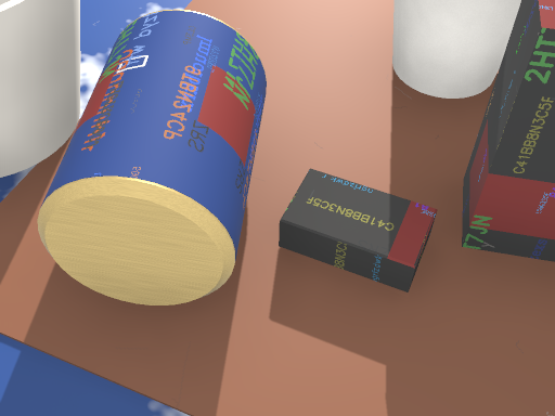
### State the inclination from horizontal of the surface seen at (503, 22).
83 degrees.

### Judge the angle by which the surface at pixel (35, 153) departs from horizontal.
78 degrees.

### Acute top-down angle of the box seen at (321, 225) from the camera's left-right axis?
24 degrees.

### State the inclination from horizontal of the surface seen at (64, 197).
56 degrees.

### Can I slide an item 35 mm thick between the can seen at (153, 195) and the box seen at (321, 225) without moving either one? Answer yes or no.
No.

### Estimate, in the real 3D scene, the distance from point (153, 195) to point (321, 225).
85 mm.

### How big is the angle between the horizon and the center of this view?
49 degrees.

